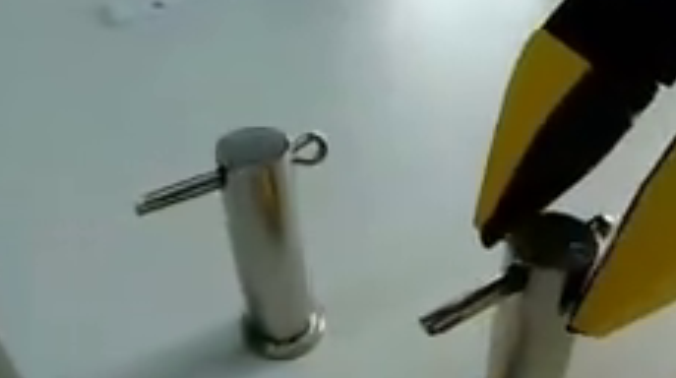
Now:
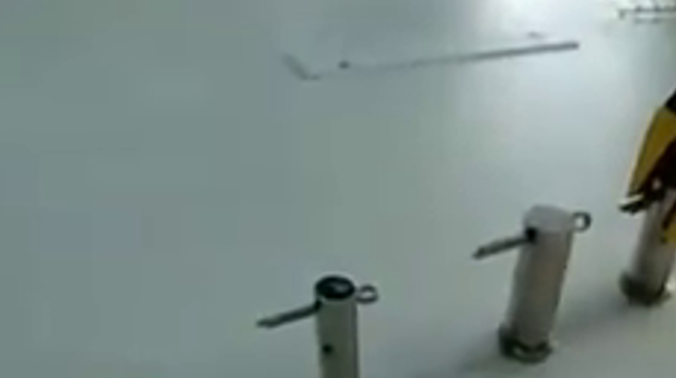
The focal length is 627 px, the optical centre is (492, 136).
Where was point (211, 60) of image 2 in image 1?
[23, 21]
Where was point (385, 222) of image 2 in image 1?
[144, 179]
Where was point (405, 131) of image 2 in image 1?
[203, 69]
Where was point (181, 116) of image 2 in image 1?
out of view
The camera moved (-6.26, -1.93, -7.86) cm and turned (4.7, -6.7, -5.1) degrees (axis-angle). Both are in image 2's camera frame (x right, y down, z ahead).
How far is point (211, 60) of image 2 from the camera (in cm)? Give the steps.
Same point in image 1: (23, 21)
Lens distortion: too large to triangulate
Depth by eye ≈ 50.1 cm
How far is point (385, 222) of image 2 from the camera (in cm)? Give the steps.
Same point in image 1: (144, 179)
Lens distortion: too large to triangulate
Depth by eye ≈ 32.4 cm
